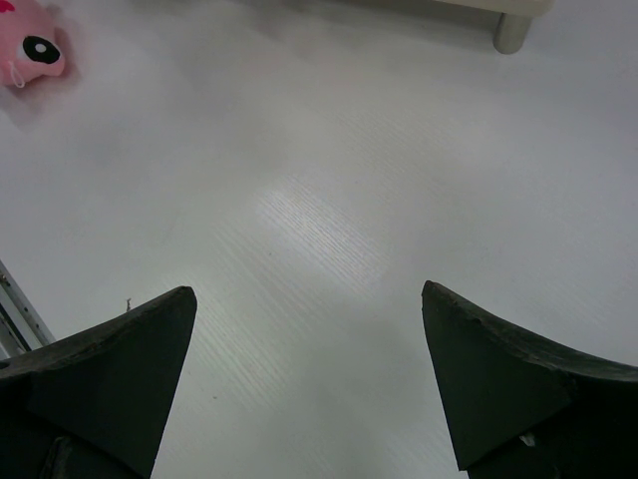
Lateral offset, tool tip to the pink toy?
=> 28.8 centimeters left.
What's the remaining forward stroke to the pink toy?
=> 32.0 centimeters.
